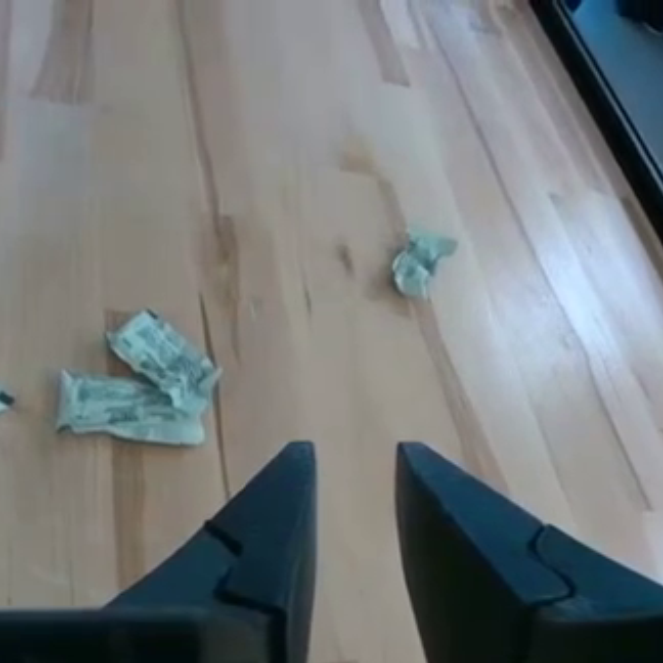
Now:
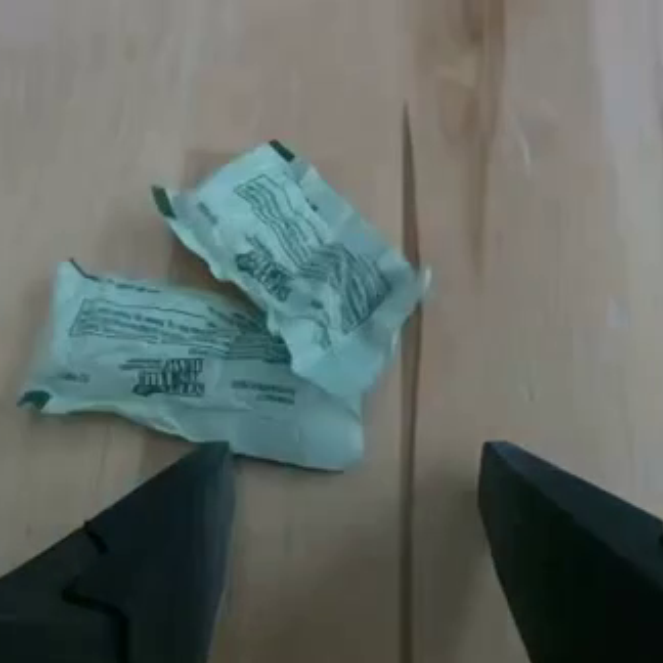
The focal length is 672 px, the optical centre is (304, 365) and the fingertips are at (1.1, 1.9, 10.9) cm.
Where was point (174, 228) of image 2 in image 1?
[114, 349]
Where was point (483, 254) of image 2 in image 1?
[240, 355]
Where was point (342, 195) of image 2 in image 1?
[180, 334]
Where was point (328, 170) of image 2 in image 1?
[172, 321]
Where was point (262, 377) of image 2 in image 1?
[162, 410]
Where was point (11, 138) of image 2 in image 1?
[19, 307]
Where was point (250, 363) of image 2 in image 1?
[155, 406]
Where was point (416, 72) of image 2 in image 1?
[202, 274]
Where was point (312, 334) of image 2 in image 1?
[178, 392]
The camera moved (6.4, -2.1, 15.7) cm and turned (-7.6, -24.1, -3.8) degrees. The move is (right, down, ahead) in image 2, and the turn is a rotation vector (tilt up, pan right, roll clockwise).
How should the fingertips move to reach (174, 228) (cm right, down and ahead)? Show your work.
In image 1: (114, 349)
Lens distortion: small
Corrected for the turn = (114, 349) rotated by (7.6, 24.1, 3.8) degrees = (406, 256)
Shift in x = 406 - 174 = 232 px
Pixels from centre = 406 - 304 = 102 px
Depth = (focal length * move right - pixels from centre * move ahead) / shift = (672 * 6.4 - 102 * 15.7) / 232 = (4300.8 - 1601.4) / 232 = 2699.4 / 232 = 11.6 cm
Right of the camera = (x - centre x) * depth / focal length = (174 - 304) * 11.6 / 672 = -2.2 cm
Down from the camera = (y - centre y) * depth / focal length = (228 - 365) * 11.6 / 672 = -2.4 cm
Offset = (right, down, depth) - fingertips = (-2.2, -2.4, 11.6) - (1.1, 1.9, 10.9) = (-3.3, -4.3, 0.7) cm
Between the fingers? no
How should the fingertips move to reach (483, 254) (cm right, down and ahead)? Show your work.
In image 1: (240, 355)
Lens distortion: small
Corrected for the turn = (240, 355) rotated by (7.6, 24.1, 3.8) degrees = (536, 266)
Shift in x = 536 - 483 = 53 px
Pixels from centre = 536 - 304 = 232 px
Depth = (focal length * move right - pixels from centre * move ahead) / shift = (672 * 6.4 - 232 * 15.7) / 53 = (4300.8 - 3642.4) / 53 = 658.4 / 53 = 12.4 cm
Right of the camera = (x - centre x) * depth / focal length = (483 - 304) * 12.4 / 672 = 3.3 cm
Down from the camera = (y - centre y) * depth / focal length = (254 - 365) * 12.4 / 672 = -2.0 cm
Offset = (right, down, depth) - fingertips = (3.3, -2.0, 12.4) - (1.1, 1.9, 10.9) = (2.2, -3.9, 1.5) cm
Between the fingers? no
